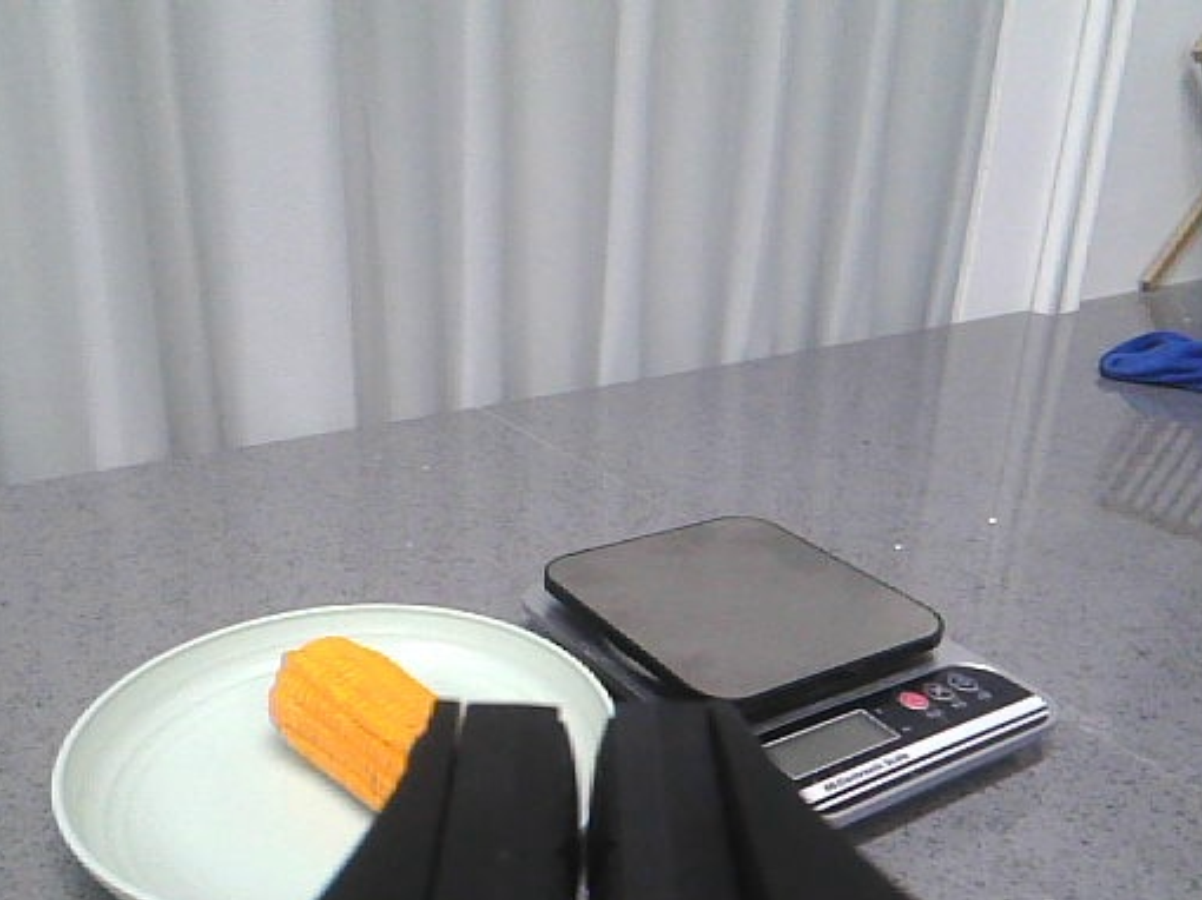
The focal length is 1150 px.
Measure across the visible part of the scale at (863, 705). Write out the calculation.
Actual size ≈ 19.9 cm
Edge pixels: (596, 547), (975, 772)
Size in the image = sqrt((975 - 596)^2 + (772 - 547)^2) = 441 px
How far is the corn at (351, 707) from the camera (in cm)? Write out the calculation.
Actual size ≈ 4.5 cm
Edge pixels: (311, 759), (388, 661)
Size in the image = sqrt((388 - 311)^2 + (759 - 661)^2) = 125 px
Distance from the camera = focal length * actual size / size in the image = 1150 * 4.5 / 125 = 41.4 cm
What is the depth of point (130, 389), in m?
0.731
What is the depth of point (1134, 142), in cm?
121.5
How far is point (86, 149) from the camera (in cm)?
66.4
